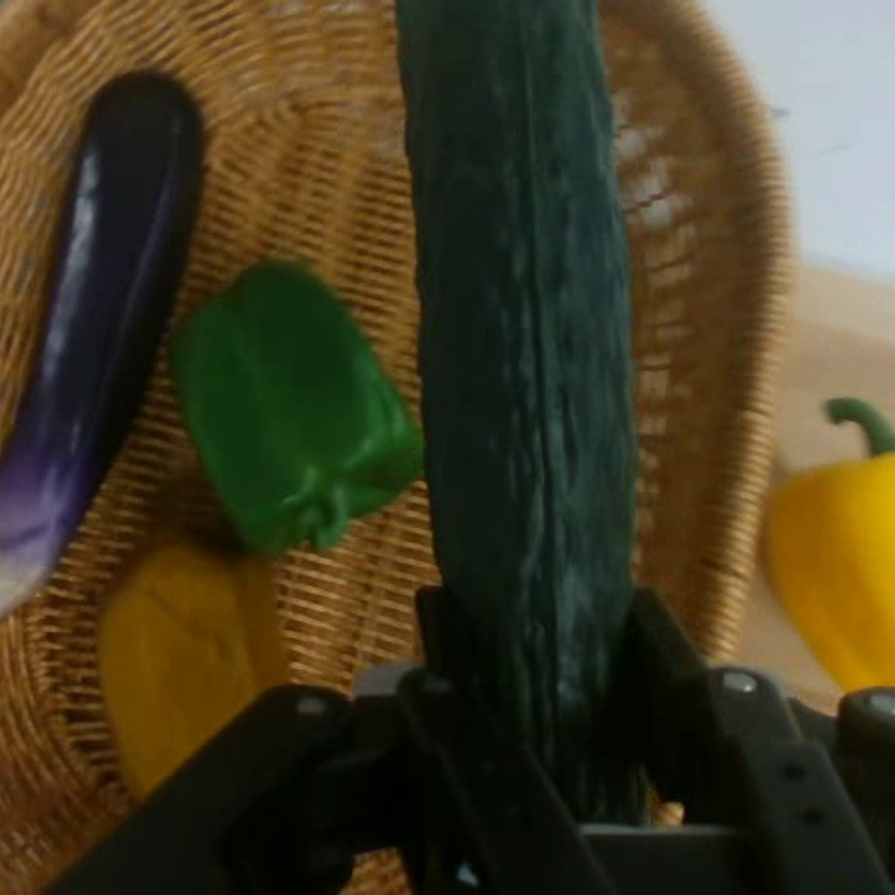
Question: Pick the nearer of the purple eggplant and the cucumber.
Answer: cucumber

Question: How wide is the purple eggplant from the gripper's point of view in centimeters? Digits only.
Answer: 3.5

Question: what length is the purple eggplant
(Unit: centimeters) Digits only.
Answer: 18.5

Question: how far away is the cucumber located at (521,371) from the purple eggplant located at (82,334)
(Unit: centimeters) Digits only.
Answer: 24.3

